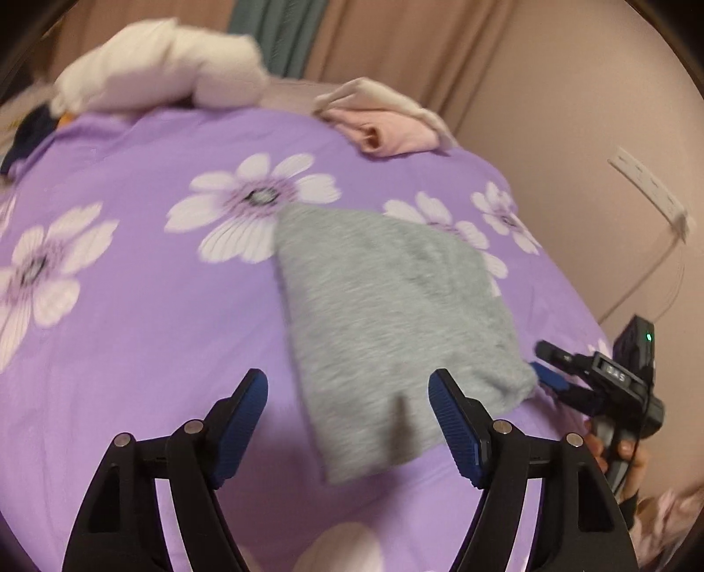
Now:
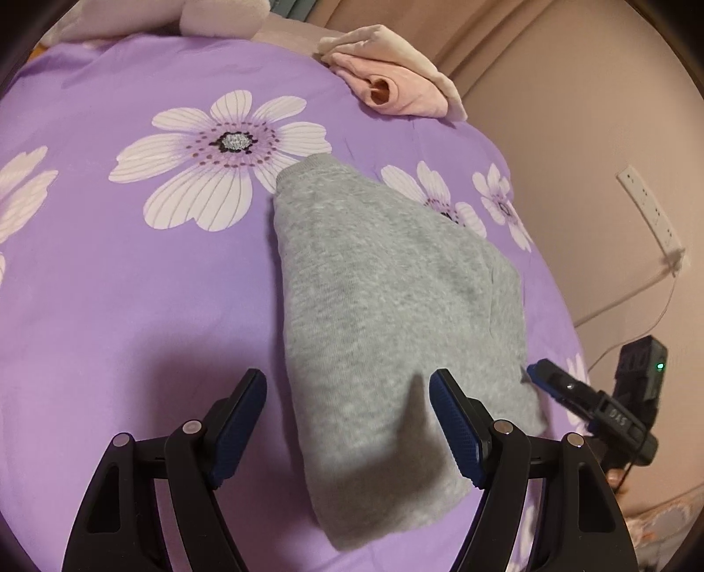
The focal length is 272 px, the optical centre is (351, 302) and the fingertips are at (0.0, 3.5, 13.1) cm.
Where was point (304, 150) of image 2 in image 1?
[319, 197]
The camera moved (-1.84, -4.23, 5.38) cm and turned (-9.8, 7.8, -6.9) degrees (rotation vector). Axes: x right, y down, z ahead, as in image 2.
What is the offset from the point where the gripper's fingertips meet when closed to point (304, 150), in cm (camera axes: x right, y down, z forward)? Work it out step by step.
Match in image 1: (319, 197)
Lens distortion: too large to triangulate
Estimated depth: about 27.4 cm
Right of the camera: about -5.3 cm
Down from the camera: about -17.4 cm
From the fingertips = (right, down, depth) - fingertips = (-5.3, -17.4, 27.4) - (0.0, 3.5, 13.1) = (-5.3, -20.9, 14.3) cm
If I closed now, would that point be between the fingertips? no
